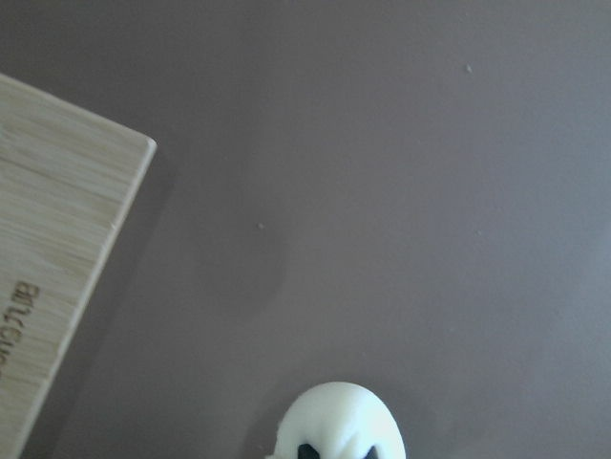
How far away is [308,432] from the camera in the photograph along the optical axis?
0.651 ft

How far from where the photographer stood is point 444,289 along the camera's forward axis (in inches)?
10.57

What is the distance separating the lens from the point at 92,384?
0.233 meters

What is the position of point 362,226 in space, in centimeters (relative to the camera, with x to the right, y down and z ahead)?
(3.2, -0.3, 25.1)

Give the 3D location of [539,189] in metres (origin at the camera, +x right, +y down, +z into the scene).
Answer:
(0.143, -0.026, 0.271)

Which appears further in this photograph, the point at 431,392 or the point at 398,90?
the point at 431,392

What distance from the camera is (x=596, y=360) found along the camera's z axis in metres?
0.303

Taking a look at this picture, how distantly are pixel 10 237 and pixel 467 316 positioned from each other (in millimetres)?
250

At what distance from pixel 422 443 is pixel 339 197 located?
0.552 ft

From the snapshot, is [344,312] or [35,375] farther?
[344,312]

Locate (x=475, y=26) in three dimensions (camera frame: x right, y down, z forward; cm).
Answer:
(9.4, -11.3, 24.5)

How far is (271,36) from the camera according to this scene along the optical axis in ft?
0.734

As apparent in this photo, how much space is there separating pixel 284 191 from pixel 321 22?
0.089m

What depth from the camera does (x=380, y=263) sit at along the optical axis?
0.257 metres

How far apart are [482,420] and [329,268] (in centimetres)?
15.0

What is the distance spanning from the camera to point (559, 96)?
0.263 m

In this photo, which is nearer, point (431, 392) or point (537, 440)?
point (431, 392)

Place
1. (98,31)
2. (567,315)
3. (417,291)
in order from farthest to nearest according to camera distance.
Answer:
(567,315) > (417,291) > (98,31)

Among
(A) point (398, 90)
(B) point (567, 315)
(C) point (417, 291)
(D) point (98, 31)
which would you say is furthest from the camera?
(B) point (567, 315)

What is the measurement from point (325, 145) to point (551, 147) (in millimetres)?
141

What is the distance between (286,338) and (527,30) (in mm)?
222

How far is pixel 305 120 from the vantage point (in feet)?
0.769

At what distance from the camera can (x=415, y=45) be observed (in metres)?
0.240
